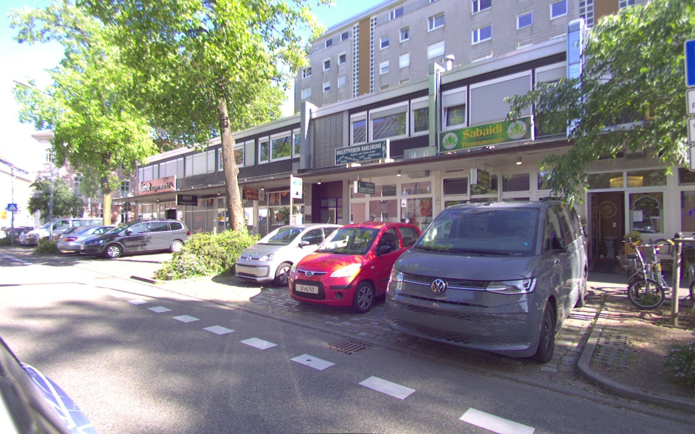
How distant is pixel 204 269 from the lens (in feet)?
33.5

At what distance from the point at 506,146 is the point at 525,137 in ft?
7.40

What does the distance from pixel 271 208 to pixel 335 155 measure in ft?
18.0

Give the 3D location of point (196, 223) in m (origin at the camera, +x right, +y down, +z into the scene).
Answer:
(-10.71, 0.57, 26.59)

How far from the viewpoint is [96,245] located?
1585 centimetres

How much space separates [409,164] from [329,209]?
6988 millimetres

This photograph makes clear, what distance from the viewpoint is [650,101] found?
219 inches

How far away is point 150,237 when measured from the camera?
57.3ft

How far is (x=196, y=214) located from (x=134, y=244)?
9.97 metres

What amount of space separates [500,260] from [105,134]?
803 inches

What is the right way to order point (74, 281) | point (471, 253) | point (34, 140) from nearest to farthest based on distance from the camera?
point (471, 253)
point (74, 281)
point (34, 140)

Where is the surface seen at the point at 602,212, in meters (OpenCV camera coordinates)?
(8.81, -0.12, 12.23)

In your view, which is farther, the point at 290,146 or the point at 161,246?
the point at 290,146

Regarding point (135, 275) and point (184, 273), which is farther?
point (135, 275)

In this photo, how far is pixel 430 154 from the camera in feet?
46.3

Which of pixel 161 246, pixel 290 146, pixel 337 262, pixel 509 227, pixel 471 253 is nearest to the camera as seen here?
pixel 471 253

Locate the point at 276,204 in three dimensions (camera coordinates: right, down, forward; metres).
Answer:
(-3.83, -0.66, 20.86)

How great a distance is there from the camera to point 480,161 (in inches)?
483

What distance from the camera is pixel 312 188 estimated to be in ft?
62.5

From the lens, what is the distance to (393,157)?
15.7 m

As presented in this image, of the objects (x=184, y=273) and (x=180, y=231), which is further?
(x=180, y=231)

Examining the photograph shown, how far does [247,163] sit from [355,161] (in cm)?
1045

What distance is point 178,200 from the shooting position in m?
25.2
